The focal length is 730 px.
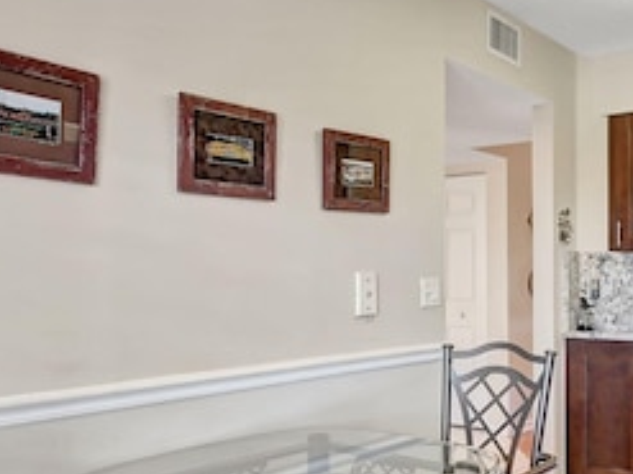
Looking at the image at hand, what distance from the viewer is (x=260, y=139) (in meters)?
2.37

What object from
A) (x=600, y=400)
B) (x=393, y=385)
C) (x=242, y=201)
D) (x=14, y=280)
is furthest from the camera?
(x=600, y=400)

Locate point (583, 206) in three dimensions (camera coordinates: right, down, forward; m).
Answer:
(1.52, -0.18, 3.96)

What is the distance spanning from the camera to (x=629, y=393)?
3.42 meters

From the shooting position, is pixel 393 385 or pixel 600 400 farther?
pixel 600 400

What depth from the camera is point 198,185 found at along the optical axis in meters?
2.23

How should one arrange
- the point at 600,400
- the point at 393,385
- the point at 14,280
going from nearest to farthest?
the point at 14,280 < the point at 393,385 < the point at 600,400

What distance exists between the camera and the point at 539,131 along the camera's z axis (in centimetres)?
383

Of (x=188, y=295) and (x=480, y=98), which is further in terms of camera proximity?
(x=480, y=98)

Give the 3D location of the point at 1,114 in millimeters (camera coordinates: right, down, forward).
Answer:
(-667, -272, 1894)

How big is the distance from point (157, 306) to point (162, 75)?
0.62 metres

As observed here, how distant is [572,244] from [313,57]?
205 cm

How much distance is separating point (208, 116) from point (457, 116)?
236 centimetres

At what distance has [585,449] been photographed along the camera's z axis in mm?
3573

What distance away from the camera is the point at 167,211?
218 centimetres

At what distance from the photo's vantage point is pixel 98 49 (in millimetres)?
2057

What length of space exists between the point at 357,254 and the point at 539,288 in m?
1.56

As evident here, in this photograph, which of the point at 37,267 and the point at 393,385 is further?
the point at 393,385

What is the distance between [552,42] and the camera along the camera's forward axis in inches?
148

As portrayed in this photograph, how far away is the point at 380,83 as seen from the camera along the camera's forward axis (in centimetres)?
277

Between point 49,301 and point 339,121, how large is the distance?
1.10 metres

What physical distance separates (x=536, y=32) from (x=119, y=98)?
91.3 inches

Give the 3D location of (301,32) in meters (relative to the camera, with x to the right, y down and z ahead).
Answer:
(-0.03, -0.67, 2.50)
